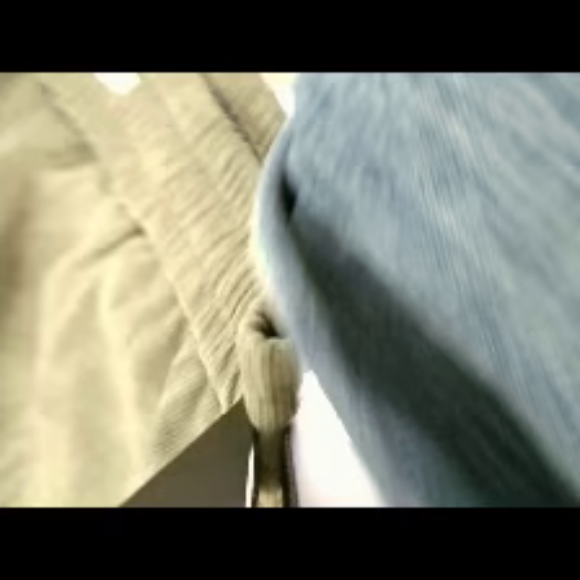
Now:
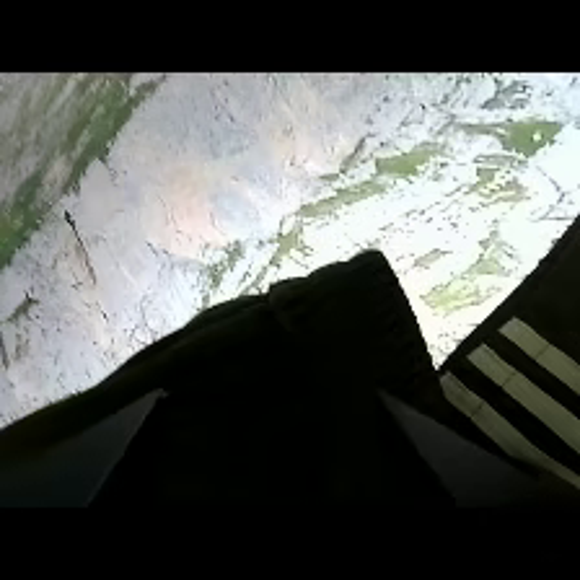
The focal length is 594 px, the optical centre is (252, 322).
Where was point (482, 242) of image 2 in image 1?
out of view
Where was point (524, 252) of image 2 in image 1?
out of view
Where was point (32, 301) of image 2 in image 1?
out of view
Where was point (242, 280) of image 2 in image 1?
out of view
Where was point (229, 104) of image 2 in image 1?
out of view
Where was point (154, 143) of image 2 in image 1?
out of view
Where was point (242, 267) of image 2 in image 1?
out of view
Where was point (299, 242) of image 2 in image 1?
out of view
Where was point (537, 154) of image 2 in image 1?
out of view
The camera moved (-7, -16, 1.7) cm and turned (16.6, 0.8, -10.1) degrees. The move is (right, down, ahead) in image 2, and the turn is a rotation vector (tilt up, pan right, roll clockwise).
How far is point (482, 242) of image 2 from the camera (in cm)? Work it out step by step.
Match in image 1: out of view, so can't triangulate
Estimated depth ~ 32.2 cm
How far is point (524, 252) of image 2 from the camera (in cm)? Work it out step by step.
Match in image 1: out of view, so can't triangulate
Estimated depth ~ 31.2 cm
